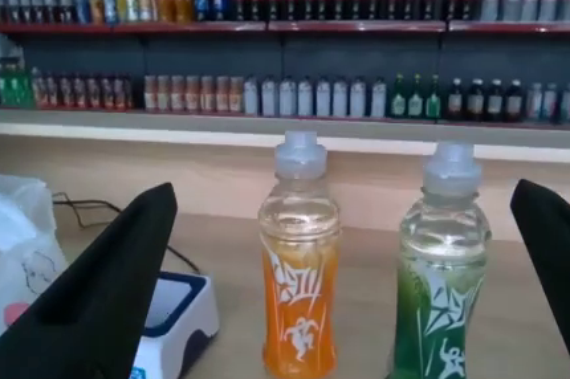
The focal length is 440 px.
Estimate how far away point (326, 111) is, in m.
2.253
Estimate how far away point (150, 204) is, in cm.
10.7
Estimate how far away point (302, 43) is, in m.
2.279
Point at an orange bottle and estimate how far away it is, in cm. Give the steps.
Pixel: (298, 280)
Edge pixels: (263, 259), (337, 259)
Apparent size = 337 - 263 = 74 px
Physical size ≈ 5.8 cm
Distance from the camera = focal length · physical size / apparent size = 440 · 5.8 / 74 = 34.5 cm
